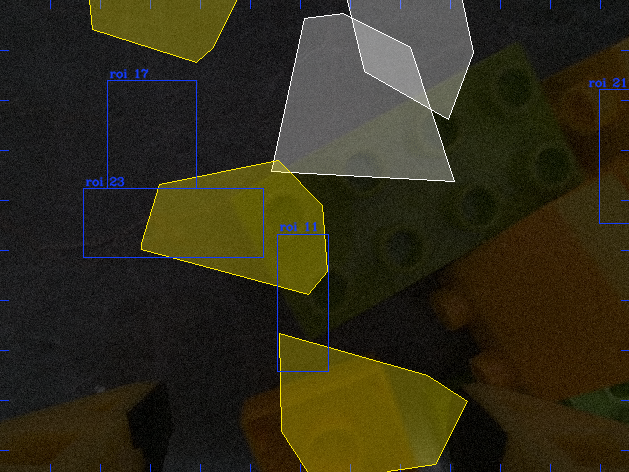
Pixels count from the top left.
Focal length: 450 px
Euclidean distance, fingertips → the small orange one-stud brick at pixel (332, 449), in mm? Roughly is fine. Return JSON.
{"answer_mm": 11}
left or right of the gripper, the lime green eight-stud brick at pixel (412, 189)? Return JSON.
{"answer": "right"}
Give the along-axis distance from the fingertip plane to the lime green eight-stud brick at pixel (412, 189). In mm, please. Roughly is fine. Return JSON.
{"answer_mm": 11}
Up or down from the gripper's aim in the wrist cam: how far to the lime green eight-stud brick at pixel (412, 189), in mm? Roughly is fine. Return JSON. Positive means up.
{"up_mm": 44}
